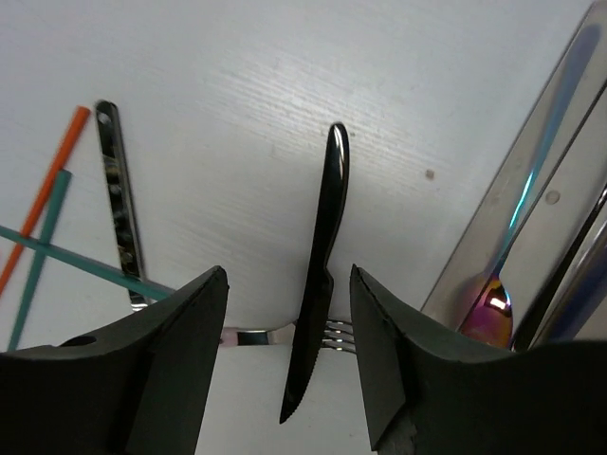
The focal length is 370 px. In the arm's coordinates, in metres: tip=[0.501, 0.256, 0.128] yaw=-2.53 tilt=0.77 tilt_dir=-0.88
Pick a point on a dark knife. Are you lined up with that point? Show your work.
Dark knife: pixel (334, 187)
Where the gripper would land if lowered vertically: (307, 239)
Offset right in the picture ≈ 0.017 m
Offset up in the picture ≈ 0.035 m
Picture right, in the arm's axes = (cos(yaw), sin(yaw)) = (cos(-2.53), sin(-2.53)) = (-0.819, -0.574)
Picture up, in the arm's axes = (-sin(yaw), cos(yaw)) = (0.574, -0.819)
Move = offset right * picture right + offset up * picture up = 0.017 * (-0.819, -0.574) + 0.035 * (0.574, -0.819) = (0.006, -0.038) m
New position = tip + move = (0.501, 0.256) + (0.006, -0.038) = (0.507, 0.218) m
Length of the move = sqrt(0.006^2 + (-0.038)^2) = 0.038 m
Lined up (within 0.02 m)? 0.038 >= 0.02, so no
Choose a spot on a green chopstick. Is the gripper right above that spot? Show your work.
Green chopstick: pixel (62, 180)
Where the gripper would land if lowered vertically: (307, 239)
Offset right in the picture ≈ -0.168 m
Offset up in the picture ≈ 0.039 m
Picture right, in the arm's axes = (cos(yaw), sin(yaw)) = (cos(-2.53), sin(-2.53)) = (-0.819, -0.574)
Picture up, in the arm's axes = (-sin(yaw), cos(yaw)) = (0.574, -0.819)
Move = offset right * picture right + offset up * picture up = -0.168 * (-0.819, -0.574) + 0.039 * (0.574, -0.819) = (0.160, 0.064) m
New position = tip + move = (0.501, 0.256) + (0.160, 0.064) = (0.661, 0.320) m
Length of the move = sqrt(0.160^2 + 0.064^2) = 0.172 m
Lined up (within 0.02 m)? 0.172 >= 0.02, so no
